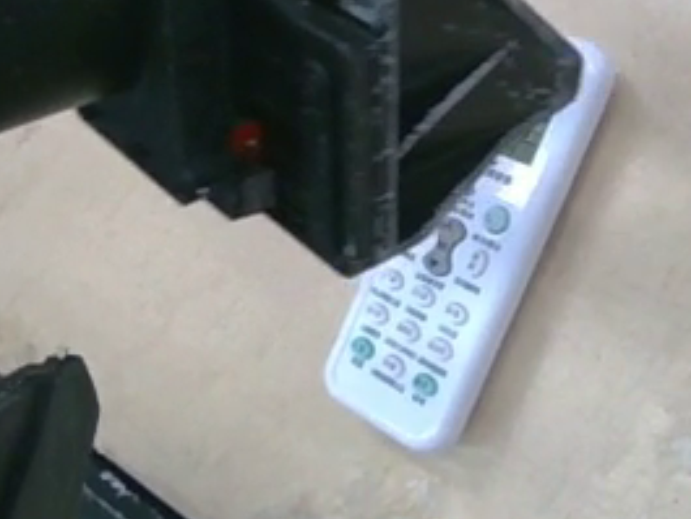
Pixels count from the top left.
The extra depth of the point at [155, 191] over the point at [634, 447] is 4.9in.
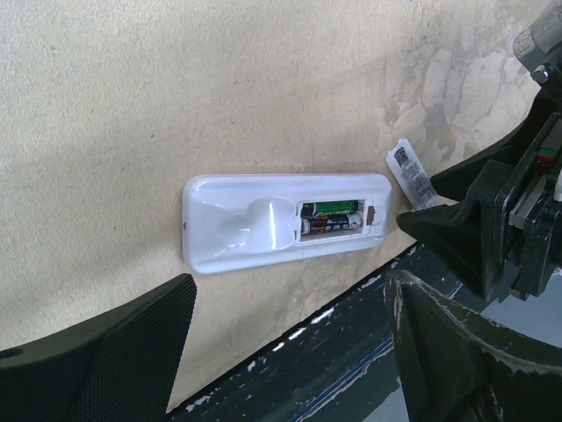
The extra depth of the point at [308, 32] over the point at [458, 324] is 4.7in.
